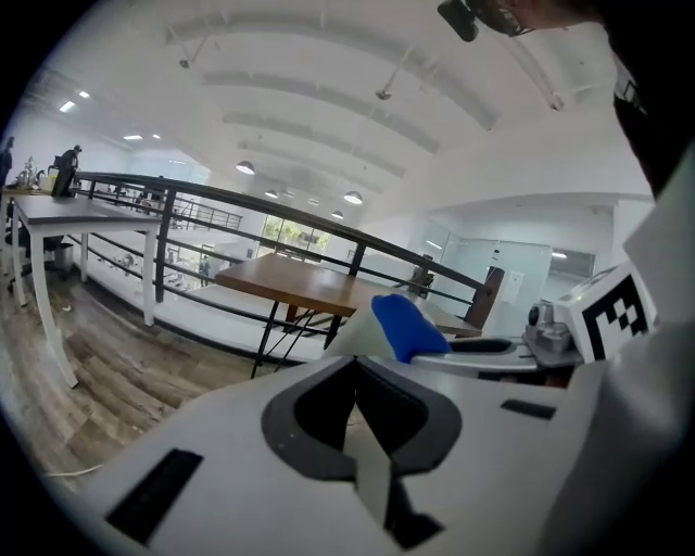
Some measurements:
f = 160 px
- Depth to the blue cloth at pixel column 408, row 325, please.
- Roughly 14 centimeters.
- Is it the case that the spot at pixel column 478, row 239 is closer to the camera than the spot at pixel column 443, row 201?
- No.
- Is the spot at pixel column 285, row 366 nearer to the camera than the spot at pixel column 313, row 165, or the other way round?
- The spot at pixel column 285, row 366.
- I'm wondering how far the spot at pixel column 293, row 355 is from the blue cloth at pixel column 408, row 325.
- Roughly 110 centimeters.
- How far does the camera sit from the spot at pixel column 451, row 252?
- Roughly 405 centimeters.
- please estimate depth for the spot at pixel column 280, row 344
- Roughly 107 centimeters.
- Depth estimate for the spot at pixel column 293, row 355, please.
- Roughly 102 centimeters.
